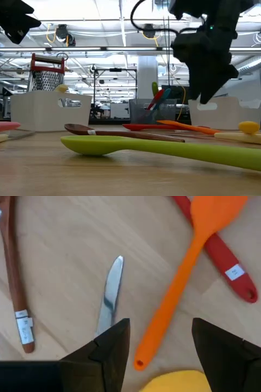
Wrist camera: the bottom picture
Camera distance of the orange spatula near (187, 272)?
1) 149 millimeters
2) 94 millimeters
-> 1)
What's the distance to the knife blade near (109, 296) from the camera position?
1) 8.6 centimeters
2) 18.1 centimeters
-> 2)
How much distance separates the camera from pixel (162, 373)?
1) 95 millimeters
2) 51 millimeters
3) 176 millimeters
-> 3)
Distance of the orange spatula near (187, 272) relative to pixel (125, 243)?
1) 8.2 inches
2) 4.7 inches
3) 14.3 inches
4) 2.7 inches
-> 4)
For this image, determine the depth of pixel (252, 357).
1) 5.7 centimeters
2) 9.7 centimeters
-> 1)
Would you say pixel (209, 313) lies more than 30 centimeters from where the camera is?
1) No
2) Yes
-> 1)
